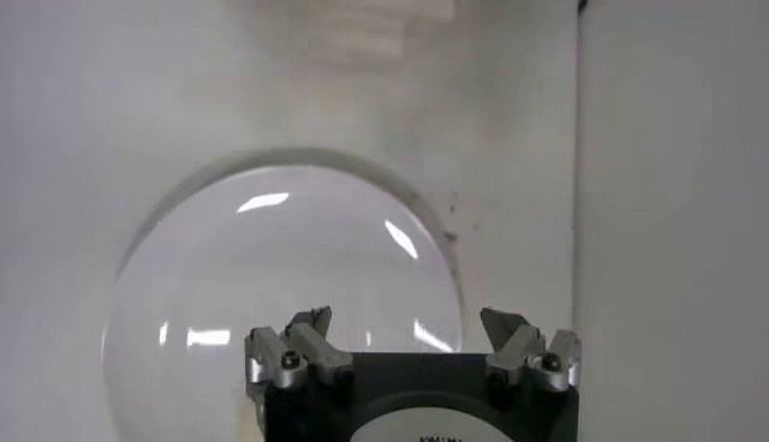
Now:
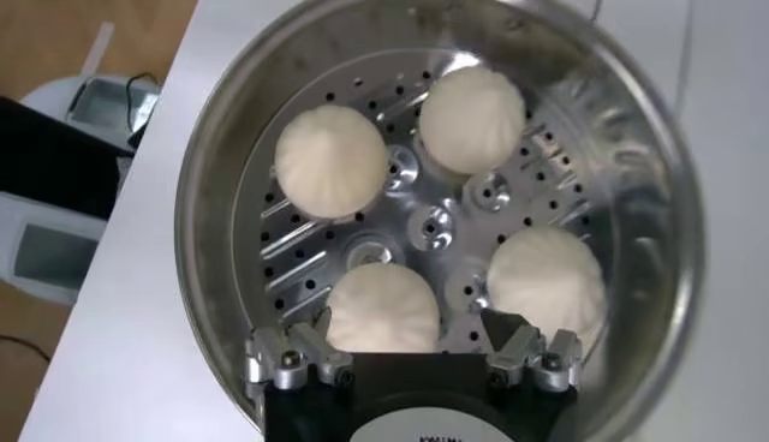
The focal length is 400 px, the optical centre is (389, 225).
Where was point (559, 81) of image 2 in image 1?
out of view
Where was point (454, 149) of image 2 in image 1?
out of view
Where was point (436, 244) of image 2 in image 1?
out of view
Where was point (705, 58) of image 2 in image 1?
out of view
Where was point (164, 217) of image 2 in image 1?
out of view
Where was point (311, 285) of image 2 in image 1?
out of view
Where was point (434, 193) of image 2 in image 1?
out of view
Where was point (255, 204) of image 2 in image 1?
out of view
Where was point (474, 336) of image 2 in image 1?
out of view
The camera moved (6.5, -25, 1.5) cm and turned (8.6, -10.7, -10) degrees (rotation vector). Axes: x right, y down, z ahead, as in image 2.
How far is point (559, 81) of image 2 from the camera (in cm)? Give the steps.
Match in image 1: out of view, so can't triangulate
Estimated depth ~ 28.4 cm
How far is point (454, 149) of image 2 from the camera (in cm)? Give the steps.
Match in image 1: out of view, so can't triangulate
Estimated depth ~ 27.1 cm
